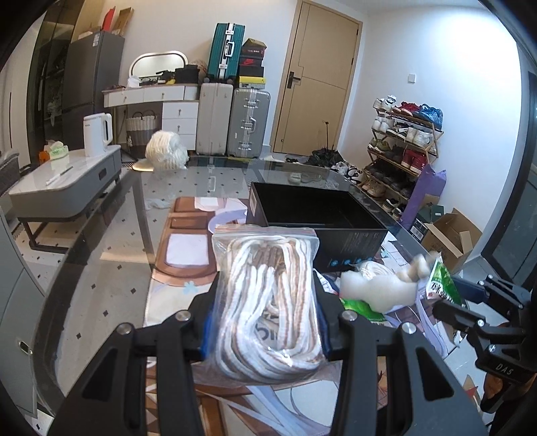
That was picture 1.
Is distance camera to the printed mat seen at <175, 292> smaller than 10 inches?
Yes.
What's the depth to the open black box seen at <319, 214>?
14.1 inches.
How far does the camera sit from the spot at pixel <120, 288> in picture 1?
7.4 inches.
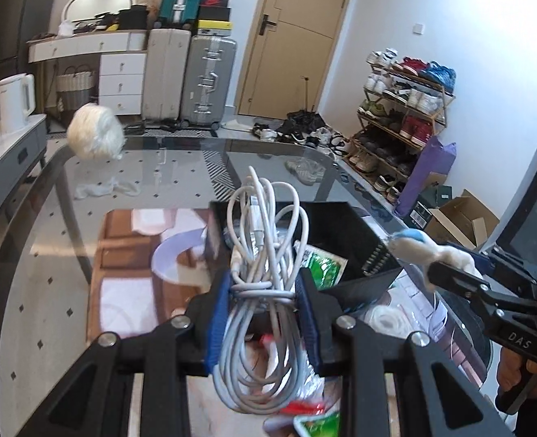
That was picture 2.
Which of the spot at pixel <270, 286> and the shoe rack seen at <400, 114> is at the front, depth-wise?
The spot at pixel <270, 286>.
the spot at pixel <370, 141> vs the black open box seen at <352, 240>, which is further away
The spot at pixel <370, 141>.
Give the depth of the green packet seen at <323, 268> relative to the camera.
11.1 inches.
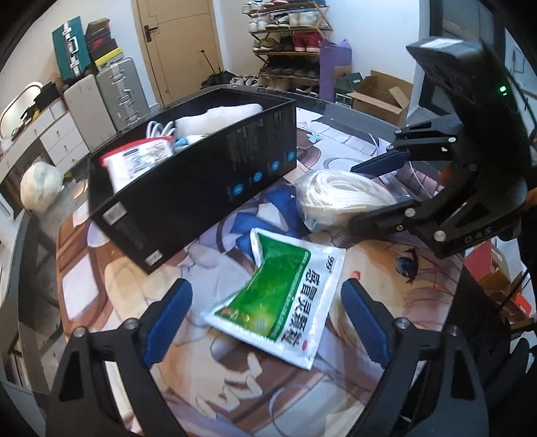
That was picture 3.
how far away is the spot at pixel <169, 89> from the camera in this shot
70.0 inches.
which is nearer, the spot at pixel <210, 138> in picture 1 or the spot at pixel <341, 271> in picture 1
The spot at pixel <341, 271> in picture 1.
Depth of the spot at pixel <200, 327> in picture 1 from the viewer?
2.9 inches.
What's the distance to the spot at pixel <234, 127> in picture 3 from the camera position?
5.1 inches.
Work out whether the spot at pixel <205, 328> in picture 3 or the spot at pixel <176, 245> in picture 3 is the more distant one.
The spot at pixel <176, 245> in picture 3.
